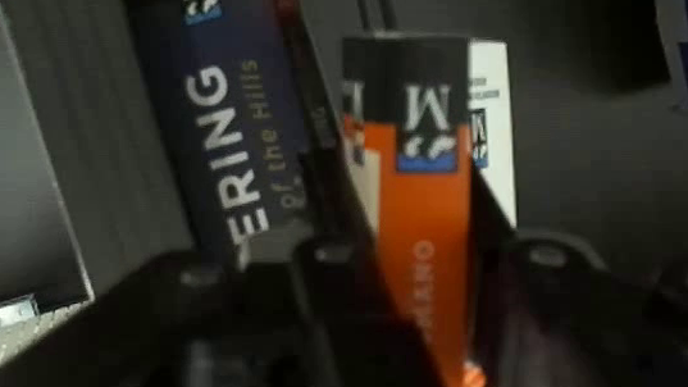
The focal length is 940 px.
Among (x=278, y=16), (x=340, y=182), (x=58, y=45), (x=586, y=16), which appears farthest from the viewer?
(x=586, y=16)

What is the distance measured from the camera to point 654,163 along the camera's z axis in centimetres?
63.5

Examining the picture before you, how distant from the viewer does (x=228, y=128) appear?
0.222m

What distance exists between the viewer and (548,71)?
1.982 ft

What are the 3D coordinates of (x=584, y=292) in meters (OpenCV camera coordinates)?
(0.030, 0.012, 0.125)

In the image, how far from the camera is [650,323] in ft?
0.372

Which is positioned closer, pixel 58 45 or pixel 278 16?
pixel 58 45

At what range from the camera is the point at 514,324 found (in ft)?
0.413

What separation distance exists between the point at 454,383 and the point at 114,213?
0.089 m

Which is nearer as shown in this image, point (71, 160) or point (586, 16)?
point (71, 160)

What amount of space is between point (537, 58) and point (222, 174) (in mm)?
413

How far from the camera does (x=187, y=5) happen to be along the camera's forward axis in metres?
0.213

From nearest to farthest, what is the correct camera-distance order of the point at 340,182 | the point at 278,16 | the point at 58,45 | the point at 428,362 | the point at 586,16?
the point at 428,362 < the point at 340,182 < the point at 58,45 < the point at 278,16 < the point at 586,16

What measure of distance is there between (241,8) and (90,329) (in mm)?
124

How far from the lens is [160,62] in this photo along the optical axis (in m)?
0.214

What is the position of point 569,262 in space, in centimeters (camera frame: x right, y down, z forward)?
(3.0, 0.9, 13.3)

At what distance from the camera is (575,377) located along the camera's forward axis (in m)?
0.105

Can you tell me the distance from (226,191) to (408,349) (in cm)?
12.9

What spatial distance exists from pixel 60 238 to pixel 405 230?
664.3 centimetres

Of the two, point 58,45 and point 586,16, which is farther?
point 586,16

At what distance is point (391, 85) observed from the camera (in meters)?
0.146

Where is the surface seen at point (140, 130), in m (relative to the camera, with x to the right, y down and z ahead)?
(-0.043, -0.013, 0.196)
